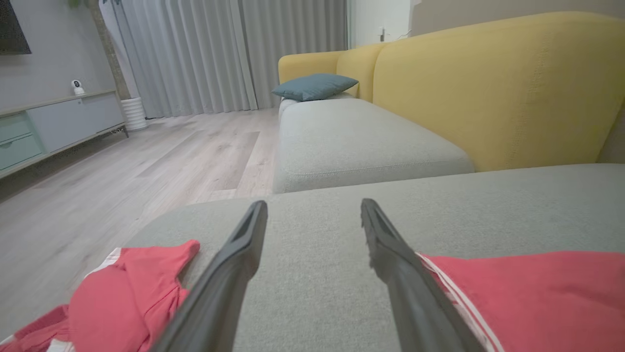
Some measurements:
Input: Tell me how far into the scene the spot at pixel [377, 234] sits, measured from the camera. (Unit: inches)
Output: That's 3.2 inches.
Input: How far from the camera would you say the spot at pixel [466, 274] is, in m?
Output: It's 0.211 meters away.
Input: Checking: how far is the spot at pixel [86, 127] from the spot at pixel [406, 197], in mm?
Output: It's about 2768 millimeters.
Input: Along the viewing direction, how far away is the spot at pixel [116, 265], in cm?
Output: I'd say 26.8 centimeters.
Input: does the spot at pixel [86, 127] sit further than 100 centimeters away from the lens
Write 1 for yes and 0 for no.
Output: 1
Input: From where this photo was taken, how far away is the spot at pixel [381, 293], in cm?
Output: Somewhere near 23.7 centimeters.
